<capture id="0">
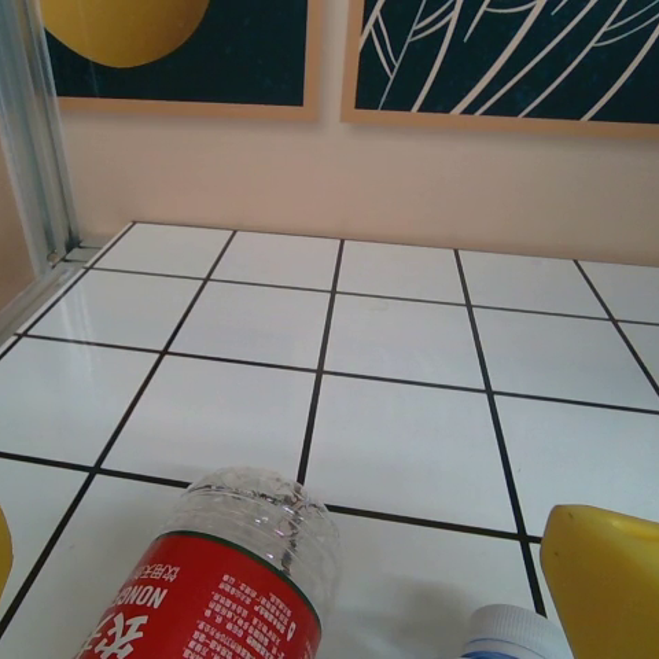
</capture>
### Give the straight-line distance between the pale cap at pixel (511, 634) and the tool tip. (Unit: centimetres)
11.5 centimeters

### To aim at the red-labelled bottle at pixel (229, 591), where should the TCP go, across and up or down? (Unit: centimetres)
1.2 centimeters left; 5.6 centimeters down

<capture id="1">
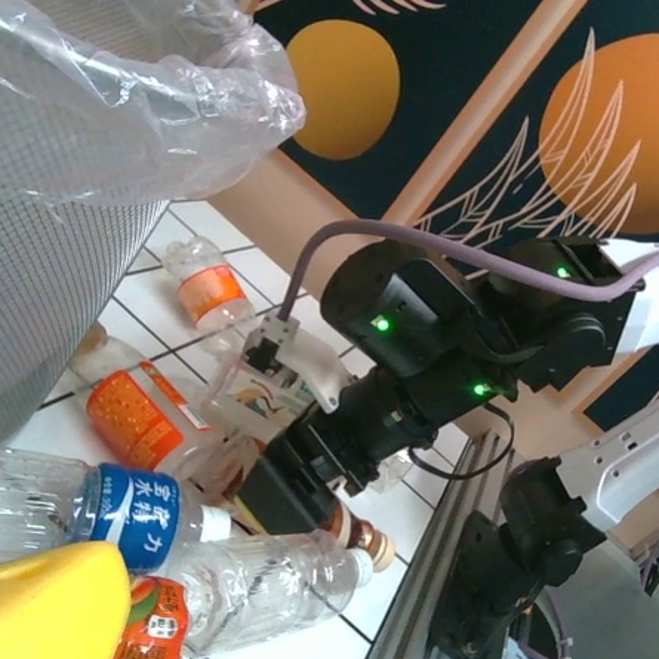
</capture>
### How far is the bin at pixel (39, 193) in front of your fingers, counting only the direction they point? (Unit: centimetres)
15.7 centimeters

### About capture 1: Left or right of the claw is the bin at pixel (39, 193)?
left

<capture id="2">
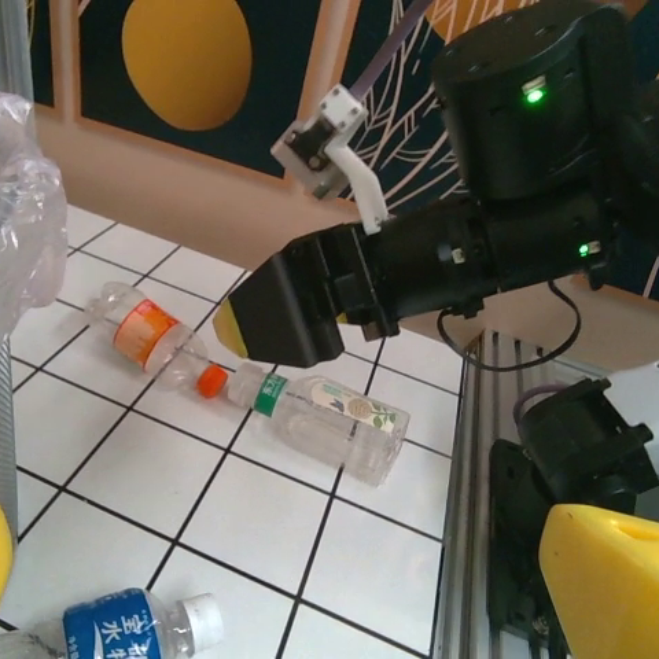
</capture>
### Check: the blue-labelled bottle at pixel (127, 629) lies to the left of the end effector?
yep

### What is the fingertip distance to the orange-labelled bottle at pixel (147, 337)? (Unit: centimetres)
44.3 centimeters

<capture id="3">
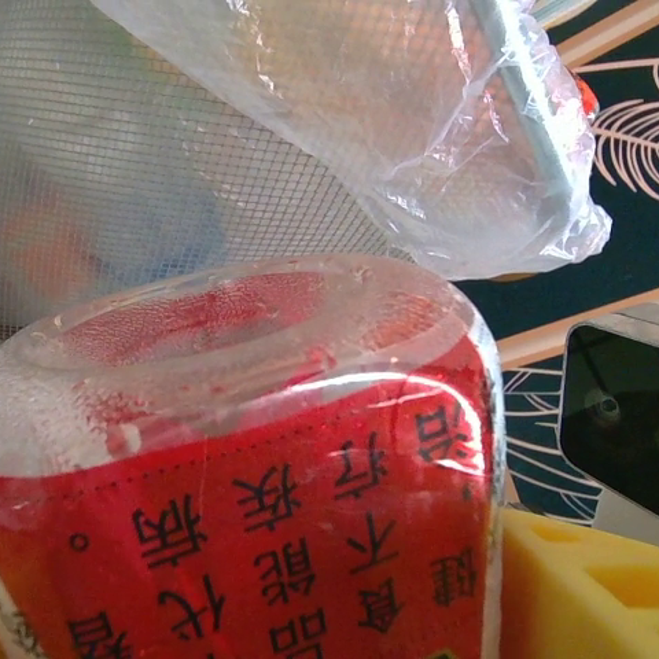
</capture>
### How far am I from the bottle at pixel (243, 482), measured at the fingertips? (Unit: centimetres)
4.3 centimeters

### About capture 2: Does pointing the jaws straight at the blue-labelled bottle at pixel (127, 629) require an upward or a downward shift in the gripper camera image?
down

